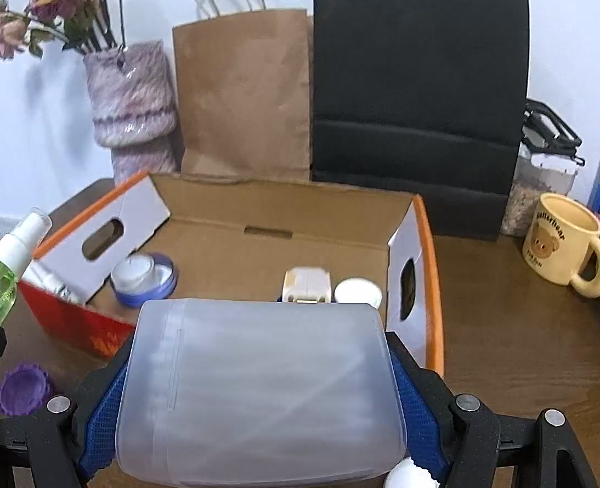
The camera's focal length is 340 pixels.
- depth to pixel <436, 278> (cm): 22
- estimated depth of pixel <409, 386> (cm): 9
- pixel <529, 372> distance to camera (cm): 22
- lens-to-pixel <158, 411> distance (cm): 8
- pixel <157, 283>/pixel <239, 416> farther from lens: pixel <157, 283>
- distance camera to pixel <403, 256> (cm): 30
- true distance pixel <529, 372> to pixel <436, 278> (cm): 13
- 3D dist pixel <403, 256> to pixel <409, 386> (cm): 23
